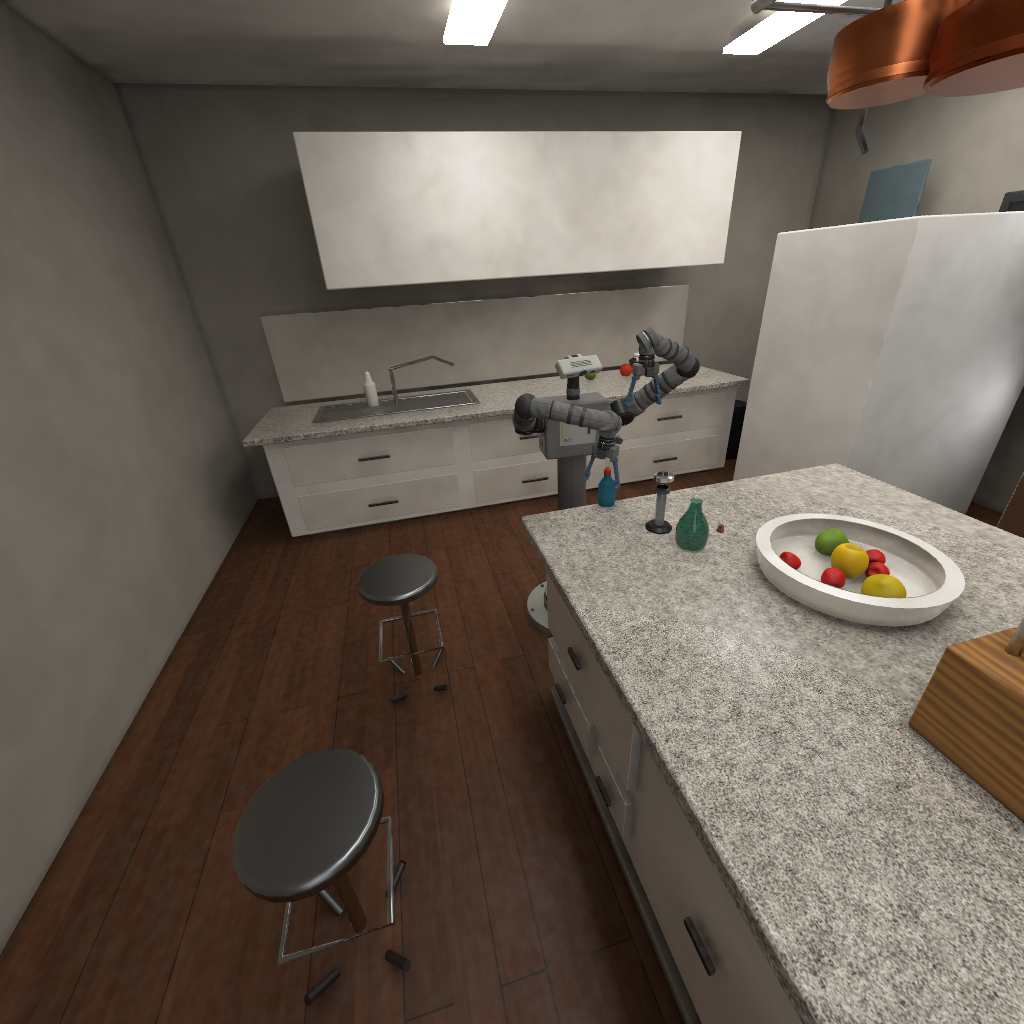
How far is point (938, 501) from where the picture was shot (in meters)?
3.407

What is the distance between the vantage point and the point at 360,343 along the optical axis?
4137 mm

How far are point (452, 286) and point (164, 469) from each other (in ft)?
8.987

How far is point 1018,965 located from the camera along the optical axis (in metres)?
0.650

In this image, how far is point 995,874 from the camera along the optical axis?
74.5cm

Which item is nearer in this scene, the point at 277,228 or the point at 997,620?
the point at 997,620

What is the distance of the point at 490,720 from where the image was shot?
2.159 m

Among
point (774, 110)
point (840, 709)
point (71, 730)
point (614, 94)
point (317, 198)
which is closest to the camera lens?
point (840, 709)

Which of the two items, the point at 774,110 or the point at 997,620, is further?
the point at 774,110

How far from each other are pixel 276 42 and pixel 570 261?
222.0 cm

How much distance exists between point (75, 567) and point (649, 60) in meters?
4.735

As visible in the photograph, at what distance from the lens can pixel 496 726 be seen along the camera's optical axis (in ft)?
6.984

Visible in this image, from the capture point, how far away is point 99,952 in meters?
1.475

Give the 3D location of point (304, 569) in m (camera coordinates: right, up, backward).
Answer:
(-1.534, -0.425, -3.397)

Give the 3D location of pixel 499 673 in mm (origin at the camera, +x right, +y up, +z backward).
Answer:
(-66, -847, -2410)

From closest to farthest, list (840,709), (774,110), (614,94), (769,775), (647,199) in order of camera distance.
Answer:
(769,775), (840,709), (647,199), (614,94), (774,110)

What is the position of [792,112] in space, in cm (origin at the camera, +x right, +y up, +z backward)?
(258.6, 368.3, -423.5)

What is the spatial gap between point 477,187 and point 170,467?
9.331ft

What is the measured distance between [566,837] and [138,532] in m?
2.683

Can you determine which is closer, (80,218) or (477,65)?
(80,218)

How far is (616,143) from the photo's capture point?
3344mm

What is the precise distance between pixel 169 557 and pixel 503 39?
12.584 ft

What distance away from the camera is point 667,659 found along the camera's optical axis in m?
1.188
